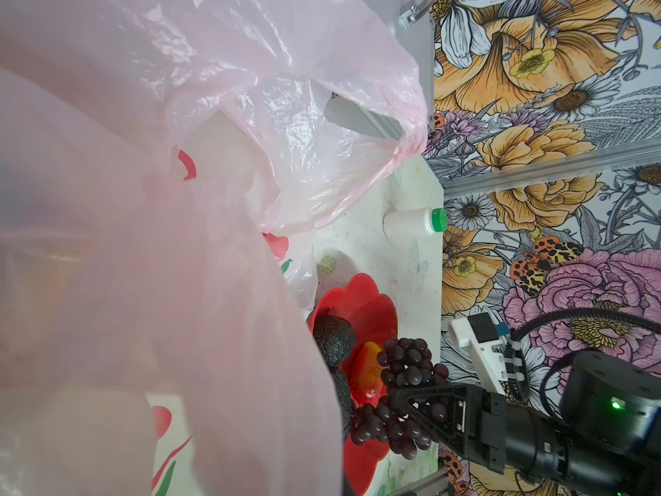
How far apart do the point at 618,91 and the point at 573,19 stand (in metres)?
0.22

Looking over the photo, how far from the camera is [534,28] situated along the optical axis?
51.9cm

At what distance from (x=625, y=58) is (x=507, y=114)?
0.19 meters

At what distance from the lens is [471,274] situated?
0.87 m

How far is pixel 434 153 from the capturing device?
2.780 ft

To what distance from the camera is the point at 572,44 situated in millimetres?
543

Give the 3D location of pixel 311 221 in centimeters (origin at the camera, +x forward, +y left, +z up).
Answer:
(25.2, 1.9, 2.3)

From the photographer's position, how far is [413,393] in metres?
0.33

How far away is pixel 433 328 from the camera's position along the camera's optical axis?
0.74 meters

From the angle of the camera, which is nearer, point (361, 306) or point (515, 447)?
point (515, 447)

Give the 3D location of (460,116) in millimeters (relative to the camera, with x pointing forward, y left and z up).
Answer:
(713, -315, 304)

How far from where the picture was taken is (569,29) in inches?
20.45

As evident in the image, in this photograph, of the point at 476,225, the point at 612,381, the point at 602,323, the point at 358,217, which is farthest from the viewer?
the point at 476,225

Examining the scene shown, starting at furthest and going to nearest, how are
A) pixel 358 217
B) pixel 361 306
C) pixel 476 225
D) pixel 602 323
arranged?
pixel 476 225 > pixel 602 323 > pixel 358 217 > pixel 361 306

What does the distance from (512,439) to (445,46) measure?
60.4 cm

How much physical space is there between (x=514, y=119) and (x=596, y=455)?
0.66 metres

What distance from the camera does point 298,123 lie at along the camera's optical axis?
0.698ft

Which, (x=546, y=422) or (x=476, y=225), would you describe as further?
(x=476, y=225)

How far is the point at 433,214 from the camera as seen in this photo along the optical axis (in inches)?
20.65

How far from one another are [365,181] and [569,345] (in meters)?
0.77

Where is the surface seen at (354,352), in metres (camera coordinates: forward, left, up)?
(0.447, -0.035, -0.153)

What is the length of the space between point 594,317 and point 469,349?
1.876ft
